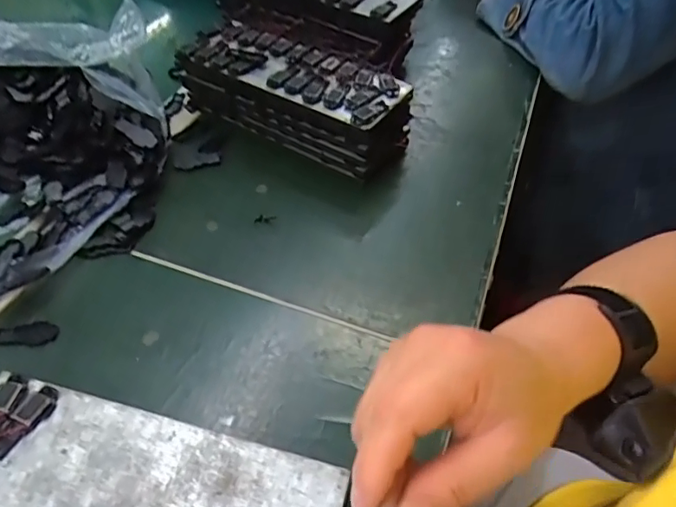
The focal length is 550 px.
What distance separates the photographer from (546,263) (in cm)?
90.1

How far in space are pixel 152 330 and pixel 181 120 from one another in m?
0.244

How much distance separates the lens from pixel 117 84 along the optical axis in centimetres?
48.8

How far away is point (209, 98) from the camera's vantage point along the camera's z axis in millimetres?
513

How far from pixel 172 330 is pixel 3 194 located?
19.7 cm

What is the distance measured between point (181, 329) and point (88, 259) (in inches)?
3.82

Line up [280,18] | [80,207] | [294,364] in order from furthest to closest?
[280,18] → [80,207] → [294,364]

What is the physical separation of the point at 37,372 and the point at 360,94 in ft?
1.011

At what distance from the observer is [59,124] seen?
0.487m

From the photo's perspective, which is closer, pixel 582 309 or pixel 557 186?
pixel 582 309

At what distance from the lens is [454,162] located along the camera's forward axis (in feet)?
1.750

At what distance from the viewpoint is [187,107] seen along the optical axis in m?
0.544

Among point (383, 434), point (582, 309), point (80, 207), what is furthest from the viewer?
point (80, 207)

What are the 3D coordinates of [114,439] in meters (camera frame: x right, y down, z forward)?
(-0.113, 0.095, 0.282)

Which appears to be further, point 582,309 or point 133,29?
point 133,29

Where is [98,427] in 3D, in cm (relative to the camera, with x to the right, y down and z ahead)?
(-12.3, 9.0, 28.6)

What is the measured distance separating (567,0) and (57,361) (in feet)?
1.935

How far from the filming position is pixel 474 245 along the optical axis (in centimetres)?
60.7

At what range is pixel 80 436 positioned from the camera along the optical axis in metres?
0.282

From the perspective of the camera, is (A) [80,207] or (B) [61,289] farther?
(A) [80,207]

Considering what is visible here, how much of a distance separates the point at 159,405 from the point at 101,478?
0.062 metres

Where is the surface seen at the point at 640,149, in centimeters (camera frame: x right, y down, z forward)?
(39.7, -13.7, 71.5)

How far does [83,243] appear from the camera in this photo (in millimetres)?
405
